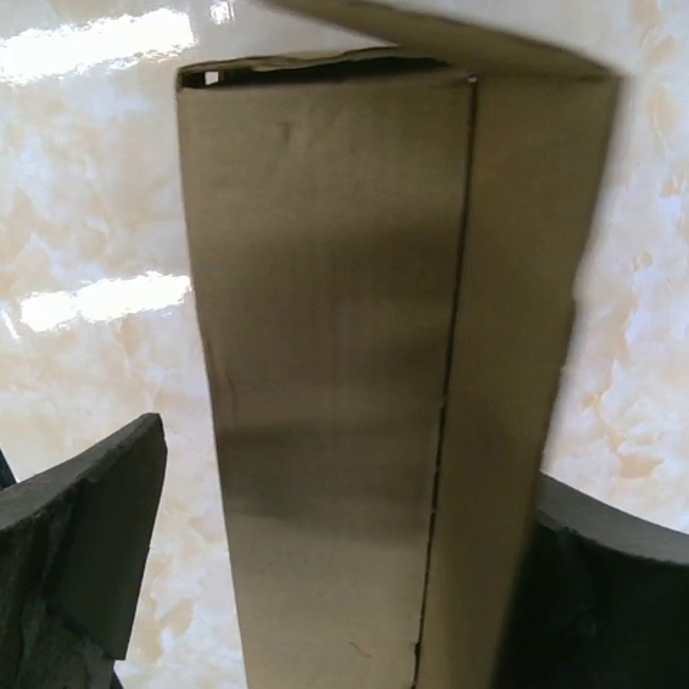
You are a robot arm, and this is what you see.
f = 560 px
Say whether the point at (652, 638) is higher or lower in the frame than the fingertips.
In the frame, the point at (652, 638) appears lower than the fingertips.
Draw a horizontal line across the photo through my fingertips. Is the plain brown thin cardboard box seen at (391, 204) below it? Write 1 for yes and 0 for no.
0.
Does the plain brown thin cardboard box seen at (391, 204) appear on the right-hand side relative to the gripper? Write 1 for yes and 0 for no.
1
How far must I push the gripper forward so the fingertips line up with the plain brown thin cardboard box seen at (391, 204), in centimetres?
Still 0.7 centimetres.
